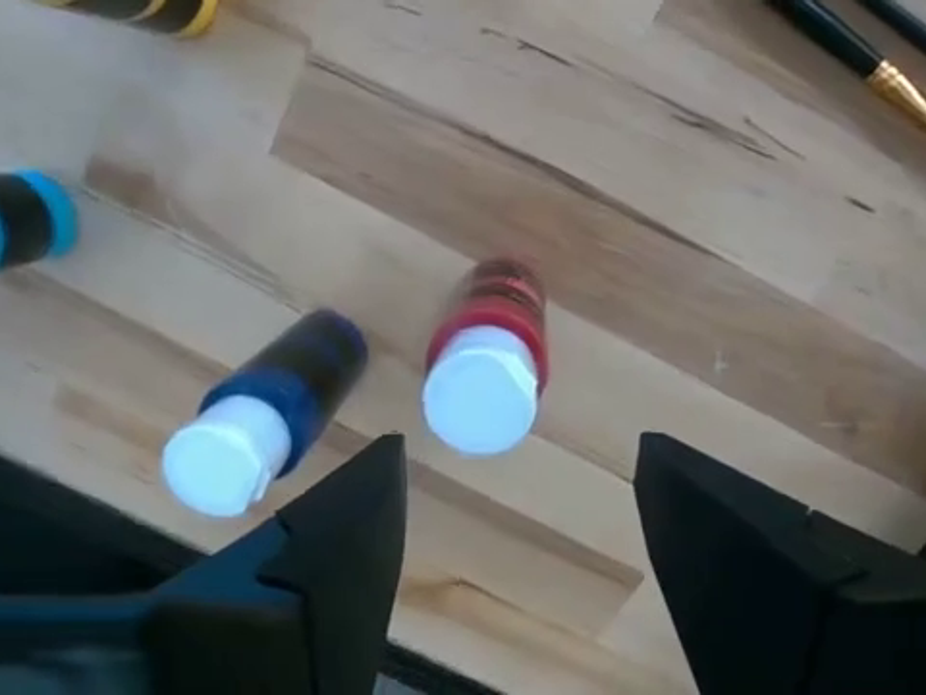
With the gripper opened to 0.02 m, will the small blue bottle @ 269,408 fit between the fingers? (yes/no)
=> No.
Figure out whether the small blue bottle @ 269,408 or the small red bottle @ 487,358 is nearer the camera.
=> small red bottle
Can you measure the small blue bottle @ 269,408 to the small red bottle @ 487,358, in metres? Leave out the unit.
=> 0.070
